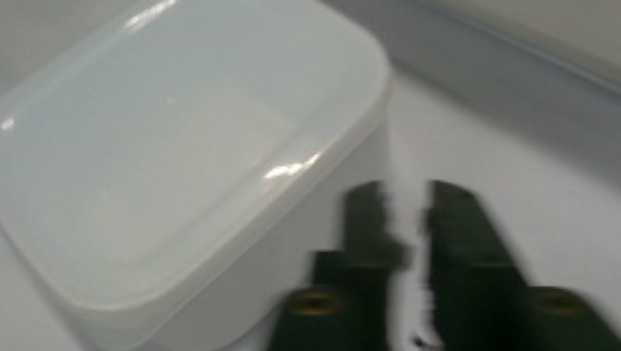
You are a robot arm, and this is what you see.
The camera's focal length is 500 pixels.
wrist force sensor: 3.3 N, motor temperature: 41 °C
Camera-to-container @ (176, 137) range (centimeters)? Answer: 16.2 centimetres
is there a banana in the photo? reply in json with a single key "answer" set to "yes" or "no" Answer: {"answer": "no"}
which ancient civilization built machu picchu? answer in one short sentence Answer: machu picchu was built by the inca.
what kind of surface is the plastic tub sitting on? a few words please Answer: on a pale, whitish surface
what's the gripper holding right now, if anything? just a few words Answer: nothing, it's empty
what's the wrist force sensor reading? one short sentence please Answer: the wrist force sensor reads 3.3 N.
